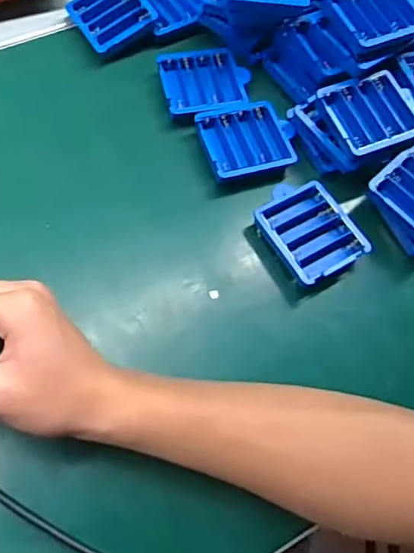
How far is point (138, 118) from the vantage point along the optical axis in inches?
18.22

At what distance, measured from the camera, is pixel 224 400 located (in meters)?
0.356

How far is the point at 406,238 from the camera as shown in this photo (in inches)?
18.16

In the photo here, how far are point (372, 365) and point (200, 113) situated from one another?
0.233 metres

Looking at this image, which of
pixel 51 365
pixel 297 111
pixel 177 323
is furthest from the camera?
pixel 297 111

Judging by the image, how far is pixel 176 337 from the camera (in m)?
0.426

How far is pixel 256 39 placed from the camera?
0.495 m

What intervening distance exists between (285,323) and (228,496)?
0.123m

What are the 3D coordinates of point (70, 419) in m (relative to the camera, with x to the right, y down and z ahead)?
(-0.077, 0.078, 0.335)

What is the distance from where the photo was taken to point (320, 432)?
0.336 m

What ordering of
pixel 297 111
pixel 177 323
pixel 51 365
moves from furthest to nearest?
pixel 297 111
pixel 177 323
pixel 51 365

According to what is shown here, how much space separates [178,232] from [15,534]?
222 millimetres

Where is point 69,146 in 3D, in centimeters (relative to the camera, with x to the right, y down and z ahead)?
(-11.0, -10.3, 44.7)

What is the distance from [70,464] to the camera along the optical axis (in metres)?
0.381

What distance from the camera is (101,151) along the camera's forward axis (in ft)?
1.461

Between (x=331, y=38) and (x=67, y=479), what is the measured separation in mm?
379

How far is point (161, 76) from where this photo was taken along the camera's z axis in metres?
0.489

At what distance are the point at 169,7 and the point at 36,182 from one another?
225mm

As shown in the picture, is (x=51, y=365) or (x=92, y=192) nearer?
(x=51, y=365)

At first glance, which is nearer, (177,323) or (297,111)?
(177,323)

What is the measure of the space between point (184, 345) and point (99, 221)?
0.361 feet

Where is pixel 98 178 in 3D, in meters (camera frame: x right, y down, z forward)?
(-0.085, -0.076, 0.439)

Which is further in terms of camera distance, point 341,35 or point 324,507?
point 341,35
